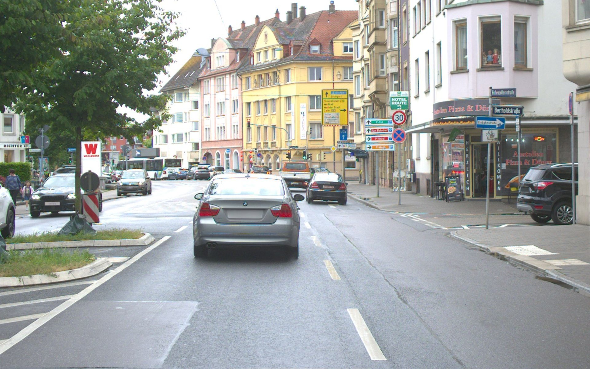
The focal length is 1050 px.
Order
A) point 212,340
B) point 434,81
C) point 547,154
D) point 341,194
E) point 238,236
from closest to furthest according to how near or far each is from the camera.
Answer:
point 212,340, point 238,236, point 547,154, point 341,194, point 434,81

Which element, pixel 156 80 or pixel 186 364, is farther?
pixel 156 80

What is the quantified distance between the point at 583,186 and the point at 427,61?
29273 millimetres

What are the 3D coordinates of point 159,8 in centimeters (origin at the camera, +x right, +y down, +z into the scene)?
(-264, -340, 2088)

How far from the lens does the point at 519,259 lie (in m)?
18.1

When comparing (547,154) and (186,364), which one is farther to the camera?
(547,154)

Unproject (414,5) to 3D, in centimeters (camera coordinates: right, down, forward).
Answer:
(699, -1003, 6065)

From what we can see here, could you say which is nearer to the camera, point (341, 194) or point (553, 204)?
point (553, 204)

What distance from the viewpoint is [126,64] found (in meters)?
20.4

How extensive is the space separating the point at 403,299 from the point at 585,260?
5.99 metres

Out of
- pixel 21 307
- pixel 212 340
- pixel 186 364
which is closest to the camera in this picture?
pixel 186 364

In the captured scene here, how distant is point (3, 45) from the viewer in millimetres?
14332

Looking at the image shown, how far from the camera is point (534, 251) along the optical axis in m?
19.5

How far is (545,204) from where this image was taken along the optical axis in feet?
94.2

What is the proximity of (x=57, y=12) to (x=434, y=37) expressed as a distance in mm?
39399

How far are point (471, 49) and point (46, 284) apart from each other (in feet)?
101

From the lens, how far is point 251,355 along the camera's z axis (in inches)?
334

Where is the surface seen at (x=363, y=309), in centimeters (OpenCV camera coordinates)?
(76, 138, 1134)

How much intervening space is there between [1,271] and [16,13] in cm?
340

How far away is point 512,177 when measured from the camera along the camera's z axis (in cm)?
4002

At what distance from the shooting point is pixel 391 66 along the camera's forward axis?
72.1 metres

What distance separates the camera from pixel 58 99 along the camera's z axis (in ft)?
66.9

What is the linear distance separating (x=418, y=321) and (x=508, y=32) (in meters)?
37.2
